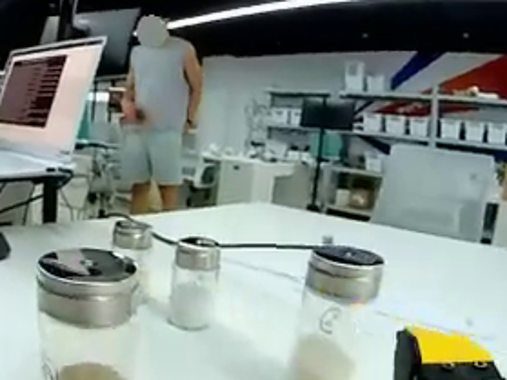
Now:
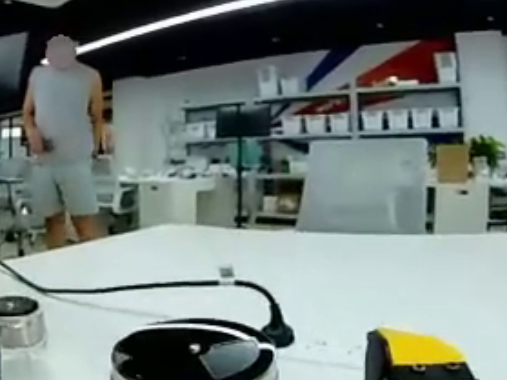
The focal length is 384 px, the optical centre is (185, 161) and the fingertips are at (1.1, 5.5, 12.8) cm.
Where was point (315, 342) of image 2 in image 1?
[378, 312]
